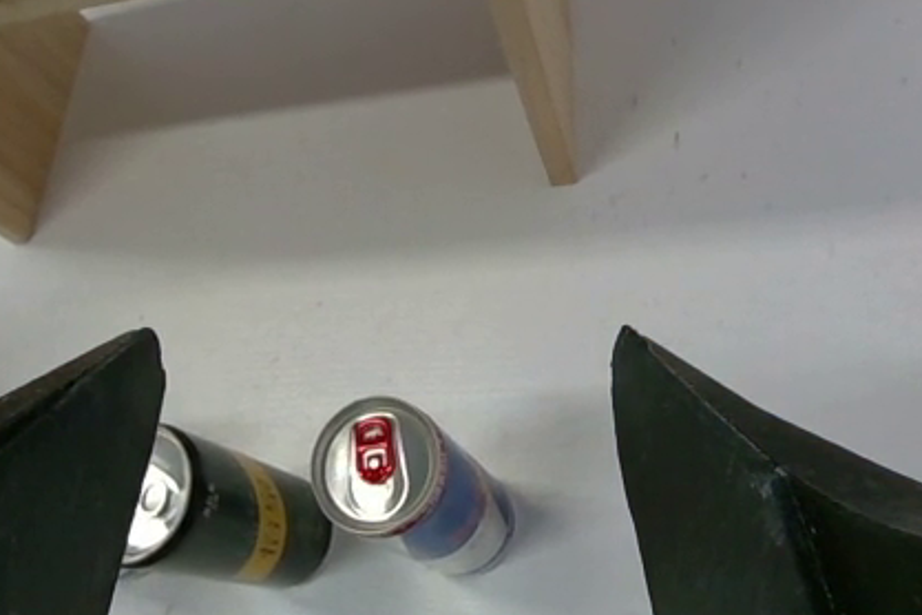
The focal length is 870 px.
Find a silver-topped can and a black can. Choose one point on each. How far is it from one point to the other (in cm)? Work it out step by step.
Silver-topped can: pixel (392, 476), depth ~ 31.7 cm
Black can: pixel (222, 514), depth ~ 34.6 cm
Difference across the image ~ 7.2 cm
Depth difference = 34.6 - 31.7 = 2.9 cm
Total distance = sqrt(difference across the image**2 + depth difference**2) = sqrt(7.2**2 + 2.9**2) = 7.8 cm
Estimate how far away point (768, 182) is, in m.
0.462
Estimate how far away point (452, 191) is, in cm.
52.1
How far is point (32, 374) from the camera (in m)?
0.561
